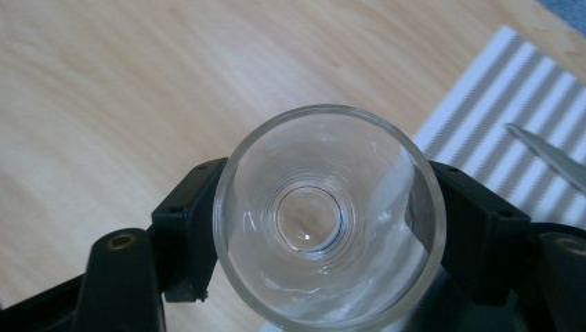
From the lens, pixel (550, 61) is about 11 inches away.
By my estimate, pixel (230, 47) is 10 inches from the camera.
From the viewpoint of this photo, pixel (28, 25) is 10 inches away.
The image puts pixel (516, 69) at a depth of 11 inches.
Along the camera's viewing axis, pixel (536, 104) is 11 inches out.
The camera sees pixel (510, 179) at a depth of 10 inches.
